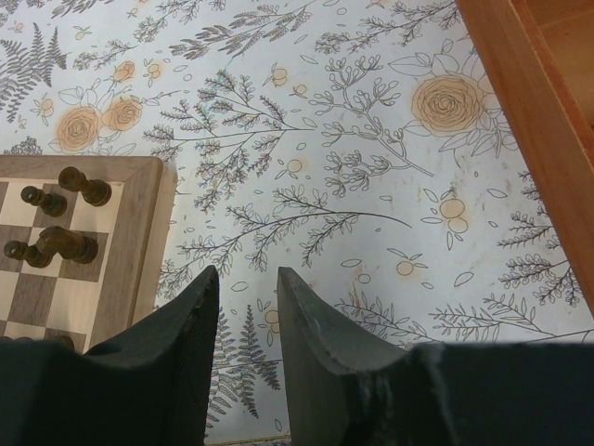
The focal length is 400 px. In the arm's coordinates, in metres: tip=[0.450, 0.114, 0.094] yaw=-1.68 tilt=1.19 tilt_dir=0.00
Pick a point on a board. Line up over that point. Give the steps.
Board: pixel (78, 301)
Going straight down, the gripper lands at: (292, 303)
Offset right in the image ≈ -0.125 m
Offset up in the image ≈ 0.002 m
Image right, in the arm's axes = (cos(yaw), sin(yaw)) = (cos(-1.68), sin(-1.68)) = (-0.109, -0.994)
Image up, in the arm's axes = (-sin(yaw), cos(yaw)) = (0.994, -0.109)
Move = offset right × image right + offset up × image up = -0.125 × (-0.109, -0.994) + 0.002 × (0.994, -0.109) = (0.016, 0.124) m
Target = tip + move = (0.450, 0.114) + (0.016, 0.124) = (0.466, 0.238) m
Distance to move = √(0.016² + 0.124²) = 0.125 m
Lined up already (within 0.02 m)? 0.125 ≥ 0.02, so no
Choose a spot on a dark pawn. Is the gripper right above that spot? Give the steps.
Dark pawn: pixel (95, 190)
Going straight down, the gripper lands at: (292, 303)
Offset right in the image ≈ -0.111 m
Offset up in the image ≈ 0.068 m
Image right, in the arm's axes = (cos(yaw), sin(yaw)) = (cos(-1.68), sin(-1.68)) = (-0.109, -0.994)
Image up, in the arm's axes = (-sin(yaw), cos(yaw)) = (0.994, -0.109)
Move = offset right × image right + offset up × image up = -0.111 × (-0.109, -0.994) + 0.068 × (0.994, -0.109) = (0.080, 0.103) m
Target = tip + move = (0.450, 0.114) + (0.080, 0.103) = (0.530, 0.217) m
Distance to move = √(0.080² + 0.103²) = 0.130 m
Lined up (within 0.02 m)? 0.130 ≥ 0.02, so no
